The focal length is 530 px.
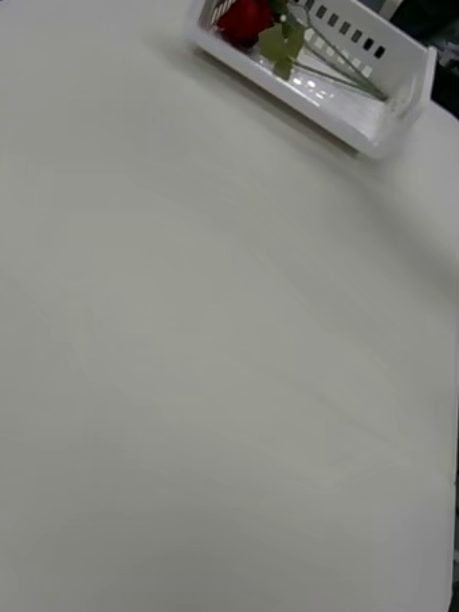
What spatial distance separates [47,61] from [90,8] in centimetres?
17.1

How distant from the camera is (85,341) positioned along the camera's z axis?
44.3cm

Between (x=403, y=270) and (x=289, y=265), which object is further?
(x=403, y=270)

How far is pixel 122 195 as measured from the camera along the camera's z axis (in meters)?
0.57

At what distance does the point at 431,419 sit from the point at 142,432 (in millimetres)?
329

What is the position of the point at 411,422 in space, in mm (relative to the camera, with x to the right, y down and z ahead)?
(193, 124, 556)

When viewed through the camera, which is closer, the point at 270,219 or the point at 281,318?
the point at 281,318

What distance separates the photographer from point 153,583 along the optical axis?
0.35 metres

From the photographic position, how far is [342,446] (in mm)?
498

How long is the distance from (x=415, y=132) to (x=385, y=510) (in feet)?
2.51

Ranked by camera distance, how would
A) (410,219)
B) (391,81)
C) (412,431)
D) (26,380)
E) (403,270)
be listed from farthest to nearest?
(391,81), (410,219), (403,270), (412,431), (26,380)

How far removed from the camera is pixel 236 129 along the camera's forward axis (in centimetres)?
74.3

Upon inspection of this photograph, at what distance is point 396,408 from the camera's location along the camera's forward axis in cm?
55.9

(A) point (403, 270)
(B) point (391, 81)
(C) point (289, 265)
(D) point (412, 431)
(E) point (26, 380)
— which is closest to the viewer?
(E) point (26, 380)

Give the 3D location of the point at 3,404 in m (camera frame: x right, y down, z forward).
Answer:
(-0.168, 0.073, 0.382)

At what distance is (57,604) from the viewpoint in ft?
1.05

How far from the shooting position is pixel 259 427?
469 mm

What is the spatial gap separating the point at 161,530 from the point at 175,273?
25.3cm

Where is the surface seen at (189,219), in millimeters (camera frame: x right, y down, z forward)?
(-44, -96, 593)

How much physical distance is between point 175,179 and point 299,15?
0.53 metres

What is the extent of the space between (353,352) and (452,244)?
34.9 cm

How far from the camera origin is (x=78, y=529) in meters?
0.35

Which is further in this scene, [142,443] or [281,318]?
[281,318]
